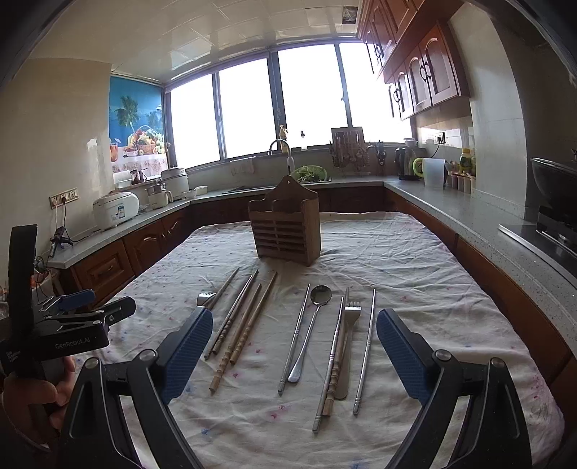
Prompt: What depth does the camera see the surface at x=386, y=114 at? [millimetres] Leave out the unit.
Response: 1731

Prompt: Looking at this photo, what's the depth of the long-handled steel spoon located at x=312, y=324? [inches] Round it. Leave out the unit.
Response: 12

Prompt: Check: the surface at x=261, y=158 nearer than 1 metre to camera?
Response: no

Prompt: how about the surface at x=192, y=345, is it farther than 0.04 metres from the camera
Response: yes

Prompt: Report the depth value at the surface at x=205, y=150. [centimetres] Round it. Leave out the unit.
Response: 218

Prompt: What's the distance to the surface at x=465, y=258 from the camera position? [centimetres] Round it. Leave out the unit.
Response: 44

